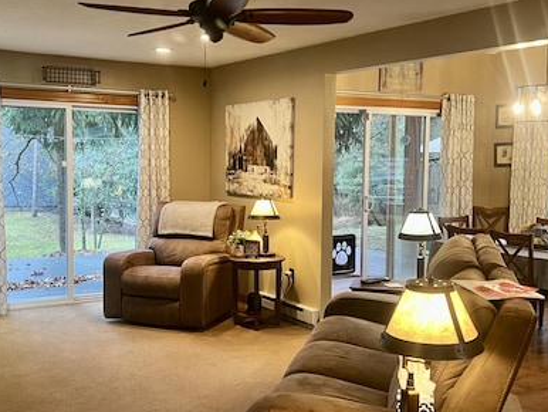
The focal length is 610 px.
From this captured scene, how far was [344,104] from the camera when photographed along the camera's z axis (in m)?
6.74

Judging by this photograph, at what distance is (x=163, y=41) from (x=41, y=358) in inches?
111

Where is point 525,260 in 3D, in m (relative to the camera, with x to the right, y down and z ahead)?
(2.02, 0.44, 5.03)

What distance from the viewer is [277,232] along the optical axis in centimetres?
604

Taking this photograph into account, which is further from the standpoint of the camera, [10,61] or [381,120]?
[381,120]

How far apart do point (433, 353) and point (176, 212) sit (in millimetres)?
4587

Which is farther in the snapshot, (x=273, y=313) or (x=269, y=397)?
(x=273, y=313)

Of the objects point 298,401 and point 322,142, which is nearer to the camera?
point 298,401

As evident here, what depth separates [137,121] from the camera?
663cm

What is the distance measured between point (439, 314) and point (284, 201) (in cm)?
401

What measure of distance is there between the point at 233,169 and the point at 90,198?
1561 mm

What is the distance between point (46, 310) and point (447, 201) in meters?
4.60

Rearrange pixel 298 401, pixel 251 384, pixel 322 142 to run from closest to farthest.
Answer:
pixel 298 401
pixel 251 384
pixel 322 142

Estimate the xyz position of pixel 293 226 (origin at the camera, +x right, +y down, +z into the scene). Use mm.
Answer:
(179, 193, 5823)

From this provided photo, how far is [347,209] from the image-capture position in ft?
22.9

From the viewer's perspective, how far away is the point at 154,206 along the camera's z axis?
6600 millimetres

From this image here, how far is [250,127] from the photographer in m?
6.29

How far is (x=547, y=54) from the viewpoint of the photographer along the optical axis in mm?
6991

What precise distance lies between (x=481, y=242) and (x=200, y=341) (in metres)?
2.47

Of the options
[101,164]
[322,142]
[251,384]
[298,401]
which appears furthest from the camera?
[101,164]

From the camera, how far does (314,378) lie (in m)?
2.82

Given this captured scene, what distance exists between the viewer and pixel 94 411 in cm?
372

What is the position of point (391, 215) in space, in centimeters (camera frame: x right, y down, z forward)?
(137, 11, 724)
